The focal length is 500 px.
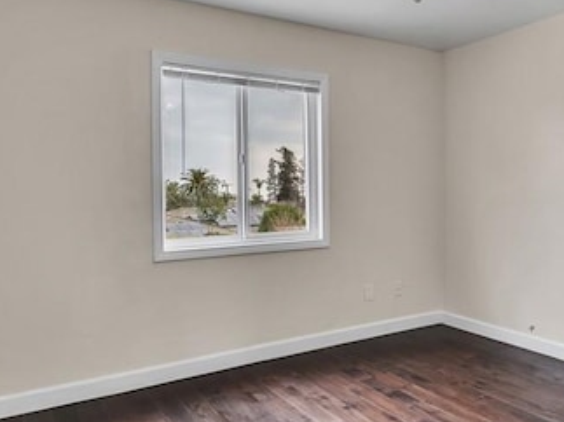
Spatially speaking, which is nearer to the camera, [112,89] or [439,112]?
[112,89]

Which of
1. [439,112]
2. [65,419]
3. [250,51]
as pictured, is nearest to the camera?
[65,419]

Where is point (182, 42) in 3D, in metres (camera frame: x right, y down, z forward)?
(-0.61, -1.06, 3.14)

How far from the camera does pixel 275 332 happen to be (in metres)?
3.51

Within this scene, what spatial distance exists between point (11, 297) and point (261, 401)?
1.45 metres

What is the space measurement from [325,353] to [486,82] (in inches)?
96.2

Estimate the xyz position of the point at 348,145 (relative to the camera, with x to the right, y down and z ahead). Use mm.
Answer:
(525, -509, 3796)

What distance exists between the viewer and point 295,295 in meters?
3.59

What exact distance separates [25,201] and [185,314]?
1128 millimetres

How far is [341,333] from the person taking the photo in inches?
149

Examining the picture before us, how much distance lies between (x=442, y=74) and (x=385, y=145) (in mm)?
918

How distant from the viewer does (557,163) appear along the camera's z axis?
3.30m

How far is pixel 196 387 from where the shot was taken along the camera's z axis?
3.05m

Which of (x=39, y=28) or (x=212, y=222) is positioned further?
(x=212, y=222)

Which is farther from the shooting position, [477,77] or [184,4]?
[477,77]

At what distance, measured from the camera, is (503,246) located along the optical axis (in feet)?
12.2

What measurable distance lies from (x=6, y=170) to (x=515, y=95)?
11.1ft

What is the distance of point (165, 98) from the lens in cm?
315

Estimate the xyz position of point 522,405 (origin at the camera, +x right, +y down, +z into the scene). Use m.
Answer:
(1.33, 1.06, 2.65)

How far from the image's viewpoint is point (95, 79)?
9.50ft

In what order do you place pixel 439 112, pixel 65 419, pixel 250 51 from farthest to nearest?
1. pixel 439 112
2. pixel 250 51
3. pixel 65 419

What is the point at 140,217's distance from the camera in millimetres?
3046

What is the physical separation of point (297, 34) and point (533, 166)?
1960 millimetres
